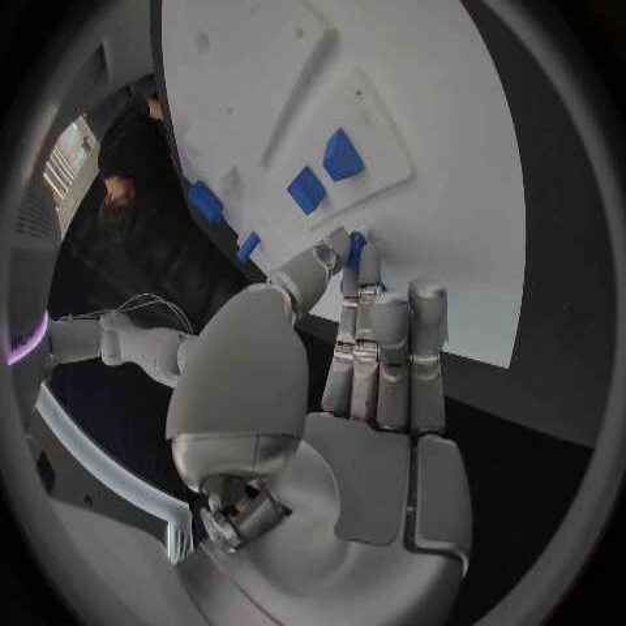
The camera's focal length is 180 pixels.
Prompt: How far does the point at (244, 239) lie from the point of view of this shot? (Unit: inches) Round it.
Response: 11 in

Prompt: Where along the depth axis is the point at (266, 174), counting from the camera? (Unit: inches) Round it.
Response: 6 in

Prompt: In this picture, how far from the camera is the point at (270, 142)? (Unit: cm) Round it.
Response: 11 cm

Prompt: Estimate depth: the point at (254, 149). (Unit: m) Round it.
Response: 0.12 m

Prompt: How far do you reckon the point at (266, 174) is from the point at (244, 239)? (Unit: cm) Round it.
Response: 16 cm

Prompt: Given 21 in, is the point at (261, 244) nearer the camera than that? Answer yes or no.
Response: Yes

